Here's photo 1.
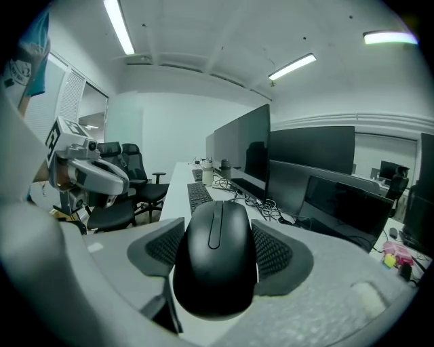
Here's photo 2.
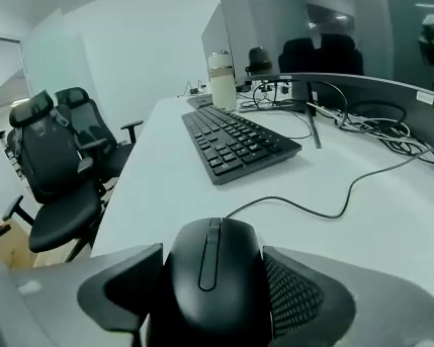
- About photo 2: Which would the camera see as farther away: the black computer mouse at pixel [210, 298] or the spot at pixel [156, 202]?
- When the black computer mouse at pixel [210, 298] and the spot at pixel [156, 202] are compared by camera distance, the farther is the spot at pixel [156, 202].
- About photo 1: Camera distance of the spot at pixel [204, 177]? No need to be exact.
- By my estimate, the spot at pixel [204, 177] is 807 millimetres from the camera.
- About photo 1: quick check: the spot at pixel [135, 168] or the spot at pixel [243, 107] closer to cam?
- Comparing the spot at pixel [135, 168] and the spot at pixel [243, 107], the smaller distance from the camera belongs to the spot at pixel [135, 168].
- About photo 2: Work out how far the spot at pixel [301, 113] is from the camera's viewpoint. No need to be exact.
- The spot at pixel [301, 113] appears at a camera distance of 388 millimetres.
